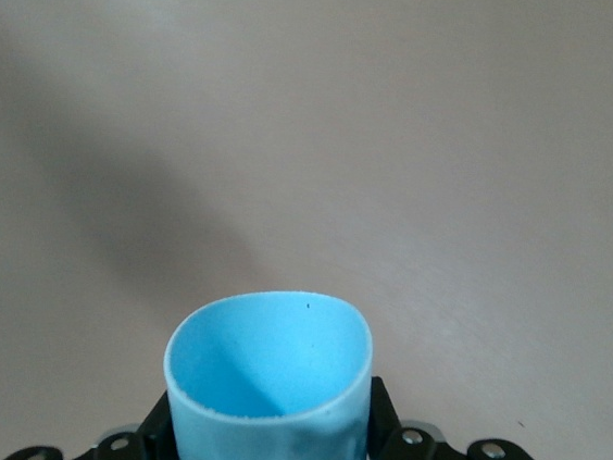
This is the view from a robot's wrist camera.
Measure the straight-line distance from the cup at (x=270, y=403) to the point at (x=133, y=310). Measure in inches. Roughly is fine.

8 inches.

Is the cup at (x=270, y=403) more than 3 inches from where the picture was taken?

Yes.

How far apart are the point at (x=28, y=110) and the point at (x=600, y=120) in real space, point to point, in inches? Roughly is fine.

19 inches.

Could you work out the distance between the point at (x=89, y=158) and the point at (x=457, y=373), in inches? Roughly is fine.

14 inches.

How far away does the point at (x=457, y=373) sit from the point where this was shot, in inches? Roughly is fine.

14 inches.

Depth to the point at (x=179, y=124), please. Measure in inches. Roughly is fine.

13 inches.

Checking: how far is the point at (x=600, y=120) from my camera right now, in inches? Roughly is fine.

14 inches.

